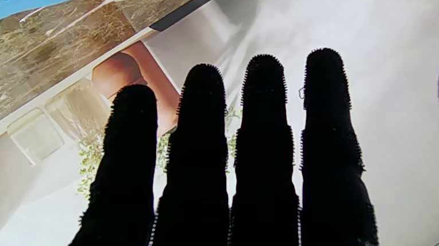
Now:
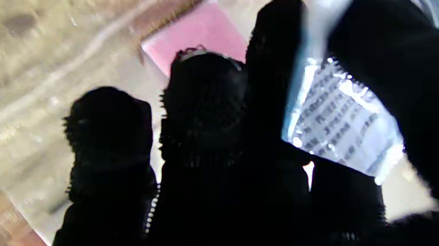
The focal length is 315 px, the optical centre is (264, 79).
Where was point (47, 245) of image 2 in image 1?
[155, 59]
